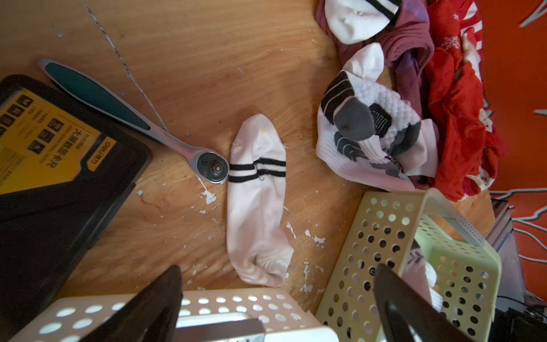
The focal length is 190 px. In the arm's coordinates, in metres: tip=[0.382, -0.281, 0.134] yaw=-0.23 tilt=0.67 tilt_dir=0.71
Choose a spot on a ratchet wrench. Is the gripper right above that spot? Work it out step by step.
Ratchet wrench: at (208, 163)
Where the gripper would land: (232, 226)
Error right in the image ≈ -0.024 m
Error up in the image ≈ 0.057 m
Image right, in the arm's axes = (cos(yaw), sin(yaw)) = (cos(-0.23), sin(-0.23)) = (0.974, -0.228)
Image up, in the arm's axes = (-sin(yaw), cos(yaw)) = (0.228, 0.974)
Move = error right · image right + error up · image up = -0.024 · (0.974, -0.228) + 0.057 · (0.228, 0.974) = (-0.010, 0.061) m
Goal = tip + move = (0.382, -0.281) + (-0.010, 0.061) = (0.372, -0.220) m
Distance to move = √((-0.010)² + 0.061²) = 0.062 m
Lined up (within 0.02 m)? 0.062 ≥ 0.02, so no
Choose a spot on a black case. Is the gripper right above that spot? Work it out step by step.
Black case: at (54, 219)
Where the gripper would land: (232, 226)
Error right in the image ≈ -0.119 m
Error up in the image ≈ 0.019 m
Image right, in the arm's axes = (cos(yaw), sin(yaw)) = (cos(-0.23), sin(-0.23)) = (0.974, -0.228)
Image up, in the arm's axes = (-sin(yaw), cos(yaw)) = (0.228, 0.974)
Move = error right · image right + error up · image up = -0.119 · (0.974, -0.228) + 0.019 · (0.228, 0.974) = (-0.112, 0.046) m
Goal = tip + move = (0.382, -0.281) + (-0.112, 0.046) = (0.270, -0.235) m
Distance to move = √((-0.112)² + 0.046²) = 0.121 m
Lined up (within 0.02 m)? 0.121 ≥ 0.02, so no
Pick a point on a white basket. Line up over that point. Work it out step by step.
White basket: at (75, 315)
Where the gripper would land: (232, 226)
Error right in the image ≈ -0.106 m
Error up in the image ≈ -0.039 m
Image right, in the arm's axes = (cos(yaw), sin(yaw)) = (cos(-0.23), sin(-0.23)) = (0.974, -0.228)
Image up, in the arm's axes = (-sin(yaw), cos(yaw)) = (0.228, 0.974)
Move = error right · image right + error up · image up = -0.106 · (0.974, -0.228) + (-0.039) · (0.228, 0.974) = (-0.112, -0.014) m
Goal = tip + move = (0.382, -0.281) + (-0.112, -0.014) = (0.270, -0.295) m
Distance to move = √((-0.112)² + (-0.014)²) = 0.113 m
Lined up before moving (within 0.02 m)? 0.113 ≥ 0.02, so no
